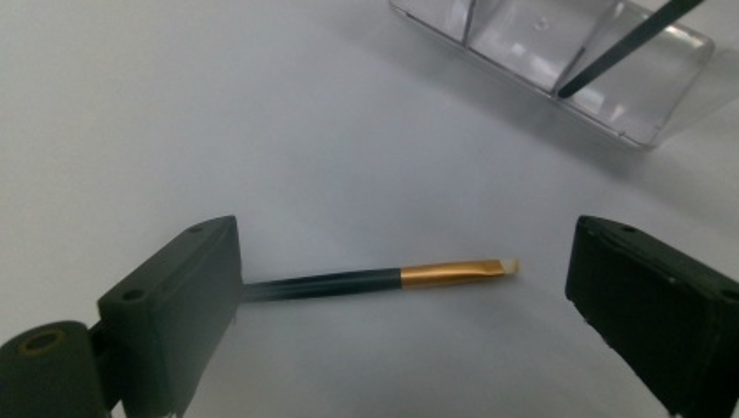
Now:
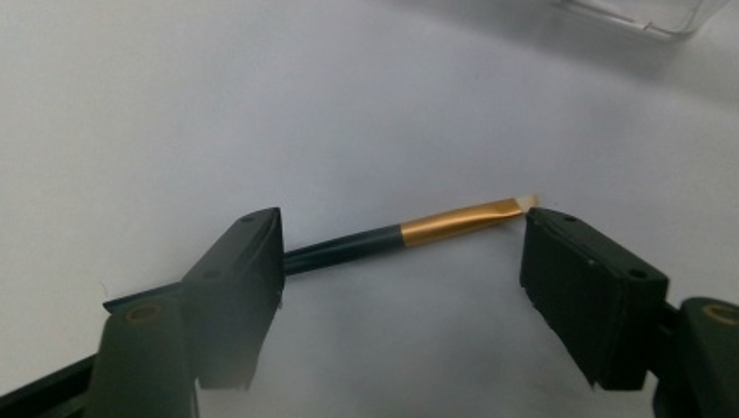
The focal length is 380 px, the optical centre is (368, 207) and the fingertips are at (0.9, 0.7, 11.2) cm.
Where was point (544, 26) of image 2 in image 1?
[541, 119]
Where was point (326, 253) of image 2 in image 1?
[306, 287]
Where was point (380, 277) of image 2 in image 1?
[368, 314]
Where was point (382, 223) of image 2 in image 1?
[369, 267]
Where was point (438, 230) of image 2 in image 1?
[429, 279]
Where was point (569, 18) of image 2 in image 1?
[561, 115]
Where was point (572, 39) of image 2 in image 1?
[562, 133]
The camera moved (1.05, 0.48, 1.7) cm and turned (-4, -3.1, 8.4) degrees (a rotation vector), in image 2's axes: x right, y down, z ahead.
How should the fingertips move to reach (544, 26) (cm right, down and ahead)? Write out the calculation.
Match in image 1: (541, 119)
Lens distortion: small
Without the rotation = (541, 119) rotated by (4, 3.1, -8.4) degrees = (553, 61)
Shift in y = 61 − 26 = 35 px
Pixels from centre = 61 − 207 = -146 px
Depth = (focal length × move down − pixels from centre × move ahead) / shift = (380 × 0.48 − (-146) × 1.7) / 35 = (182.4 − (-248.2)) / 35 = 430.6 / 35 = 12.3 cm
Right of the camera = (x − centre x) × depth / focal length = (544 − 368) × 12.3 / 380 = 5.7 cm
Down from the camera = (y − centre y) × depth / focal length = (26 − 207) × 12.3 / 380 = -5.9 cm
Offset = (right, down, depth) − fingertips = (5.7, -5.9, 12.3) − (0.9, 0.7, 11.2) = (4.8, -6.6, 1.1) cm
If I closed now, would that point be between the fingertips? no
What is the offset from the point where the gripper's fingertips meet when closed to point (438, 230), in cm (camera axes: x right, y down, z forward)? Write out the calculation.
Match in image 1: (429, 279)
Lens distortion: small
Without the rotation = (429, 279) rotated by (4, 3.1, -8.4) degrees = (458, 241)
Shift in x = 458 − 438 = 20 px
Pixels from centre = 458 − 368 = 90 px
Depth = (focal length × move right − pixels from centre × move ahead) / shift = (380 × 1.05 − 90 × 1.7) / 20 = (399 − 153) / 20 = 246 / 20 = 12.3 cm
Right of the camera = (x − centre x) × depth / focal length = (438 − 368) × 12.3 / 380 = 2.3 cm
Down from the camera = (y − centre y) × depth / focal length = (230 − 207) × 12.3 / 380 = 0.7 cm
Offset = (right, down, depth) − fingertips = (2.3, 0.7, 12.3) − (0.9, 0.7, 11.2) = (1.4, 0.0, 1.1) cm
If I closed now, would that point be between the fingertips? maybe
